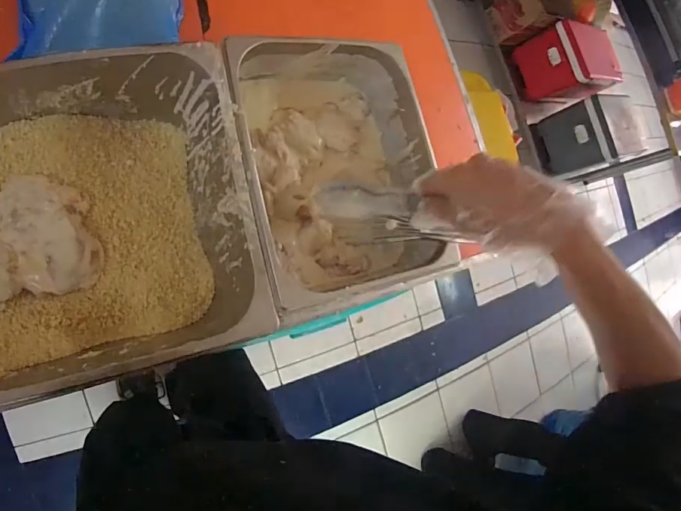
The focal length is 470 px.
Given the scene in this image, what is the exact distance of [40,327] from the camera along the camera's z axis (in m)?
0.426

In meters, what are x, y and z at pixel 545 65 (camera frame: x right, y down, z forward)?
(0.882, -0.816, 1.743)

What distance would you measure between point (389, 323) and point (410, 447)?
16.94 inches

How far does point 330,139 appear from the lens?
1.969ft

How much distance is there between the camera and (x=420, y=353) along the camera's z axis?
1.599m

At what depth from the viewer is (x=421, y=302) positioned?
1619 millimetres

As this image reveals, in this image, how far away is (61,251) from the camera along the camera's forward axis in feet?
1.442

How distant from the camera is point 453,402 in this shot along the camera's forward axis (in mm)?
1603

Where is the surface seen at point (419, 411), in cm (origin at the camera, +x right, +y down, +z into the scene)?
(27.3, 54.3, 154.1)

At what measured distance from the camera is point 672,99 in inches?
50.95

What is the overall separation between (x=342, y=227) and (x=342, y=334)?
2.934 ft

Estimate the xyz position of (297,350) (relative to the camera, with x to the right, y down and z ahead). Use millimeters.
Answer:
(-130, 286, 1372)

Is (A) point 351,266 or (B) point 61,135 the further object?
(A) point 351,266

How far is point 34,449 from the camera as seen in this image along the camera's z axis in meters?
0.892

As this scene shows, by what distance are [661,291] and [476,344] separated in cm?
150.6

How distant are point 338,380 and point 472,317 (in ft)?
1.992

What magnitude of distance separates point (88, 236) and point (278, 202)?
0.228m

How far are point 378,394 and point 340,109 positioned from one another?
1.103 m

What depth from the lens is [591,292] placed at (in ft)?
1.032
